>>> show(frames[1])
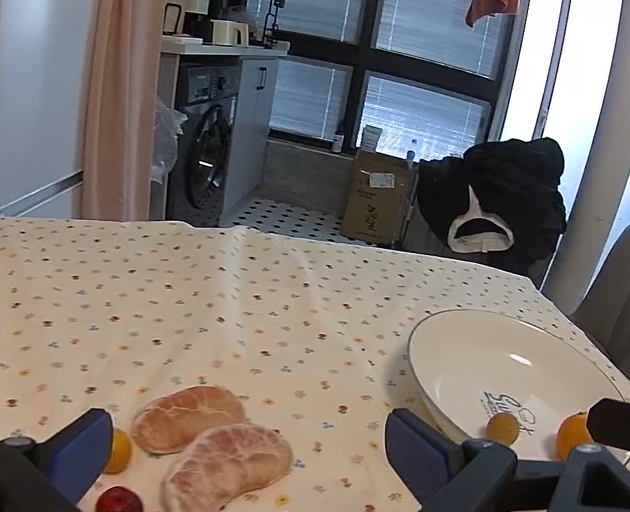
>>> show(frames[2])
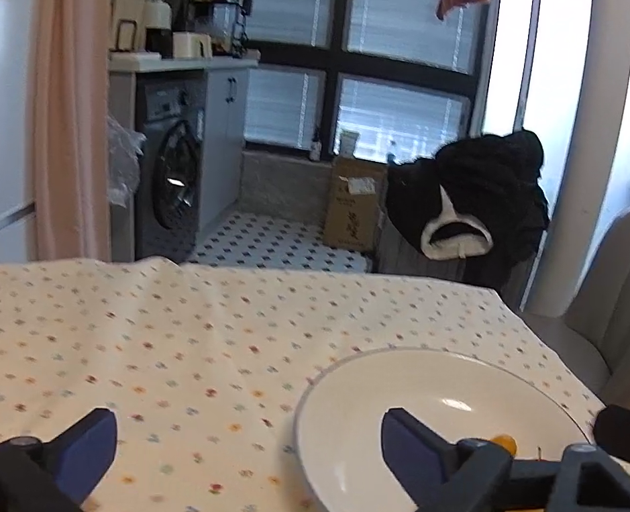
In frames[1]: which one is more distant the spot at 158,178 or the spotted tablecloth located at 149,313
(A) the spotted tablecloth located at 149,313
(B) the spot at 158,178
B
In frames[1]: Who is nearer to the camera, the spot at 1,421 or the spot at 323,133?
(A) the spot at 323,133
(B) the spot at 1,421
B
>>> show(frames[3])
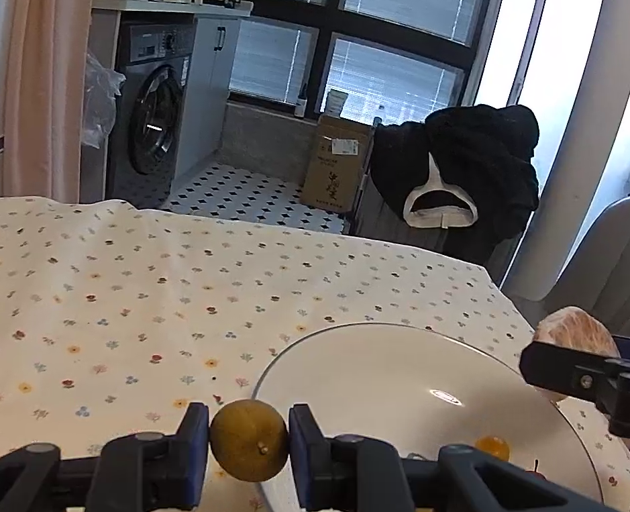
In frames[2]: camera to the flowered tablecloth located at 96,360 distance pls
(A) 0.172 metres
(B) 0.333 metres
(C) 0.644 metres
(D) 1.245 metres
B
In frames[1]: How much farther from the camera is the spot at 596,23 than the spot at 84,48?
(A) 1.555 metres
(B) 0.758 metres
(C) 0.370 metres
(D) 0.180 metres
C
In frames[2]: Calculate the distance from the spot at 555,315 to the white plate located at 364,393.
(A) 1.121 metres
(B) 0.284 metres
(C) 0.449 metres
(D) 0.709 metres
A
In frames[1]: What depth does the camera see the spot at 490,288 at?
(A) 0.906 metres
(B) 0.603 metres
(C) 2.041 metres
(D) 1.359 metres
B
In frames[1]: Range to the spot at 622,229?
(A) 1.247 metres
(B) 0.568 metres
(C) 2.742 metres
A
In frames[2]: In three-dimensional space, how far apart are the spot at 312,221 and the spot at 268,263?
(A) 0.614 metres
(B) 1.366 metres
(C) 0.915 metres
A
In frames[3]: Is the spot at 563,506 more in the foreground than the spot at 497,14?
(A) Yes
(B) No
A
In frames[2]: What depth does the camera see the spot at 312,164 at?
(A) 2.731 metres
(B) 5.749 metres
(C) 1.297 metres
A
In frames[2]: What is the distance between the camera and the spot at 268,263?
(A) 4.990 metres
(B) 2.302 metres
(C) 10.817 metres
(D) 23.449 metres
B
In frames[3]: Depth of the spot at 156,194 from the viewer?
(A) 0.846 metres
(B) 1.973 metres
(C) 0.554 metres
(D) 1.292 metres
B
